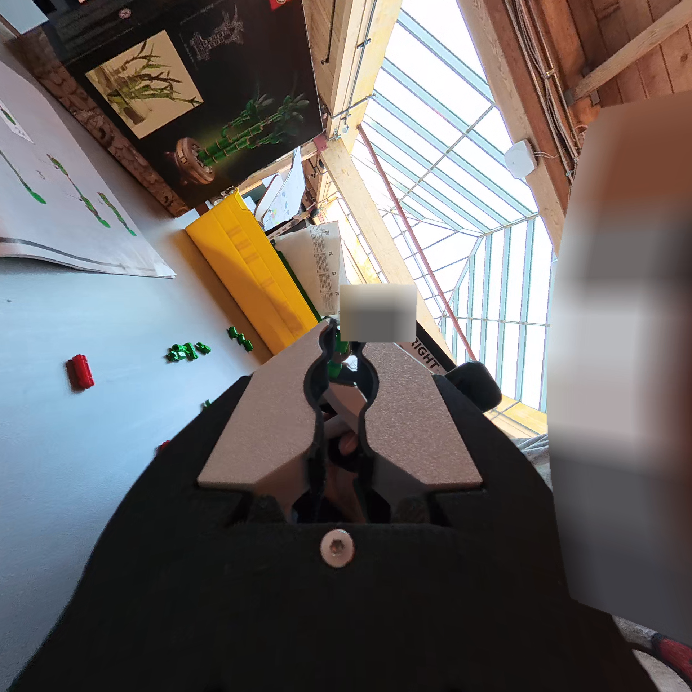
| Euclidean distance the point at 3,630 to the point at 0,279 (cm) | 11.8 |
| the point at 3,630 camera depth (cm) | 6.6 |
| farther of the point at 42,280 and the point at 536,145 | point at 536,145 |
